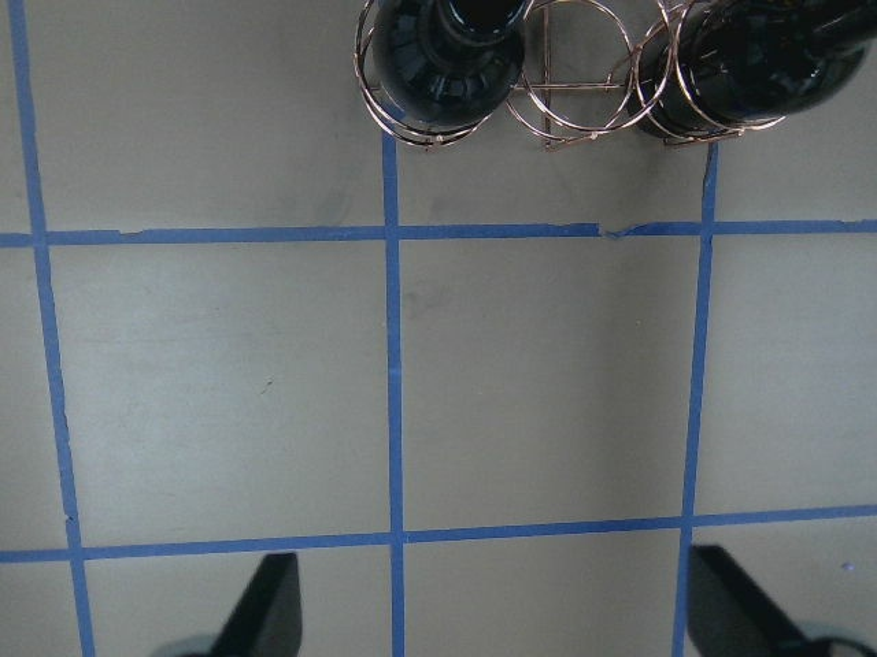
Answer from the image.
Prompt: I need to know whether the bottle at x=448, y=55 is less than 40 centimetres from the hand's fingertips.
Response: Yes

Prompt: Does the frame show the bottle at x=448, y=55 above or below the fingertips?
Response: Above

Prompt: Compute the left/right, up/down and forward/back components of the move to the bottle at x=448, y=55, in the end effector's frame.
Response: 0.9 centimetres to the left; 16.0 centimetres up; 11.2 centimetres forward

